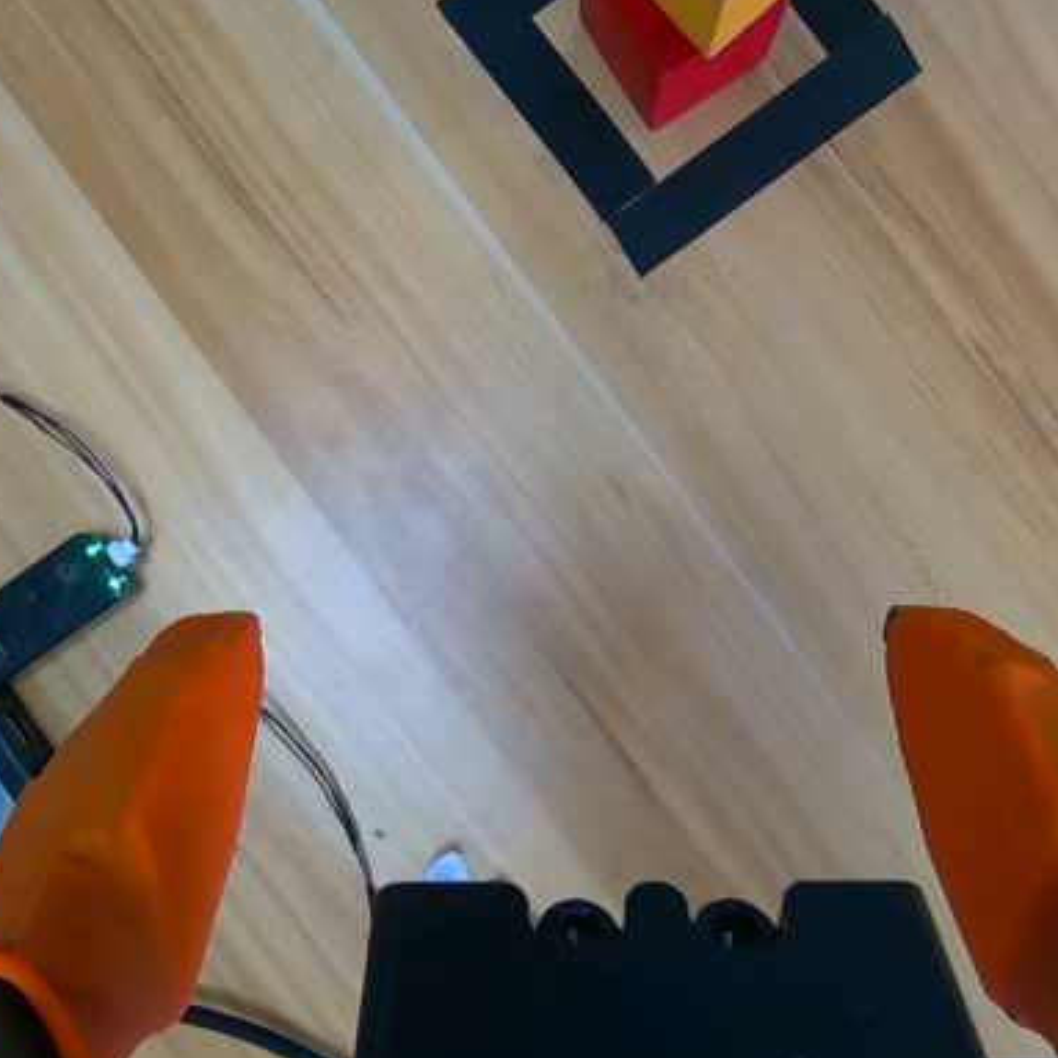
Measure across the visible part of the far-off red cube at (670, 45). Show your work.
True size ≈ 5.0 cm
Edge pixels: (582, 17), (747, 71)
Apparent size = √((747 − 582)² + (71 − 17)²) = 174 px
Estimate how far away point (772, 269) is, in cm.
32.2
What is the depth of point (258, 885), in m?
0.34
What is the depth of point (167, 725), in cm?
10.8
